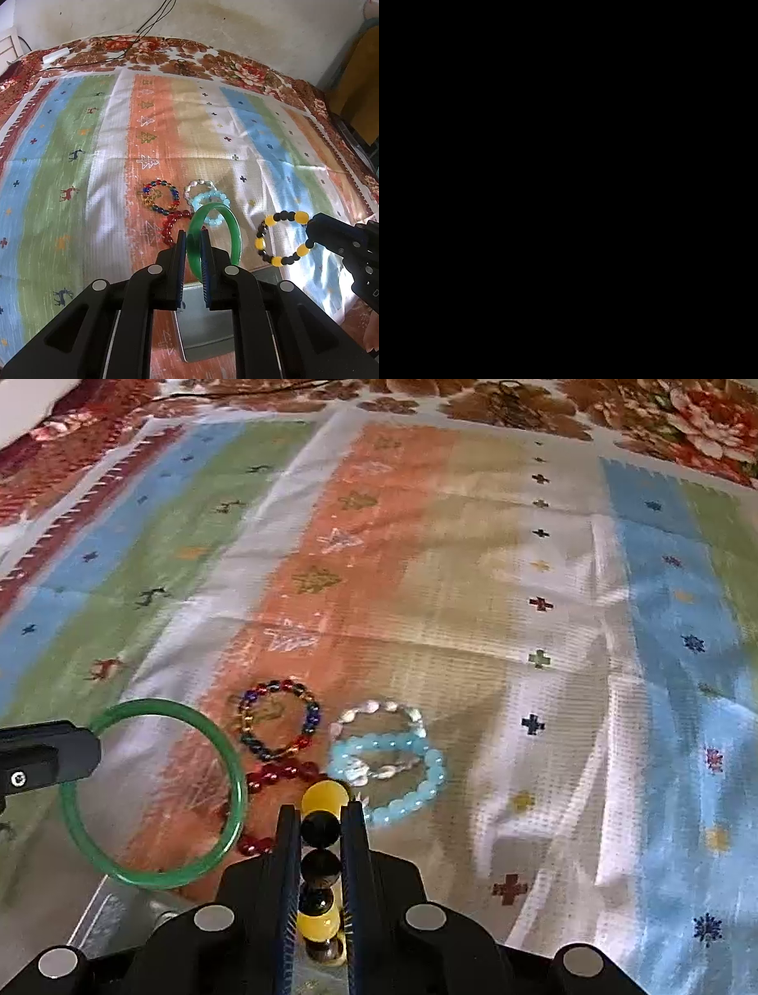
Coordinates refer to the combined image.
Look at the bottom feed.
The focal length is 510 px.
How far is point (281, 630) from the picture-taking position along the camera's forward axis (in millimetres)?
395

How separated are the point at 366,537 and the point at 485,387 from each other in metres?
0.453

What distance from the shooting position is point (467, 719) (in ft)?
1.092

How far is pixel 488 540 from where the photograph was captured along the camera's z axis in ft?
1.492

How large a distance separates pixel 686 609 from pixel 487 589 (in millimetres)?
191

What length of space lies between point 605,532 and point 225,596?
379 mm

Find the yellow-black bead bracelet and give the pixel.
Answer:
(319, 863)

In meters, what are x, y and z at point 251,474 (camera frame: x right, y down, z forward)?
(-0.149, -0.259, 0.560)

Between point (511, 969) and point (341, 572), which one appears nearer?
point (511, 969)

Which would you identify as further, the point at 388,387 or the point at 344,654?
the point at 388,387

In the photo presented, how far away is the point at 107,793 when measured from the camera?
299mm

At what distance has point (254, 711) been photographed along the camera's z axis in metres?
0.346

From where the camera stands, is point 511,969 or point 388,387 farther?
point 388,387

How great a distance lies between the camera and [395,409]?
66.5 centimetres

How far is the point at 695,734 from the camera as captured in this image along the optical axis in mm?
308

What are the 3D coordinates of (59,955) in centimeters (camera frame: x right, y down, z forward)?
(-4.9, 4.2, 5.8)

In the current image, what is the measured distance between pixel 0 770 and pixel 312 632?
291 millimetres

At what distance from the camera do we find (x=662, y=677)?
0.341 meters
